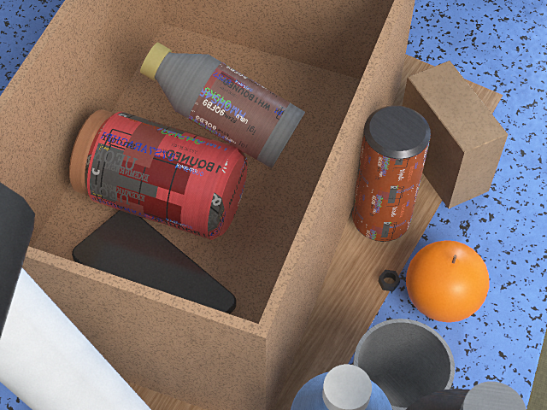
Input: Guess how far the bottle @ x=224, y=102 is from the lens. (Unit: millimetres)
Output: 807 mm
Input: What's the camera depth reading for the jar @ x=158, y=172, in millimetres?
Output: 820 mm
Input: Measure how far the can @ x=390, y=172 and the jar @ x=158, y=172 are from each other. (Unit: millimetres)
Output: 192 mm
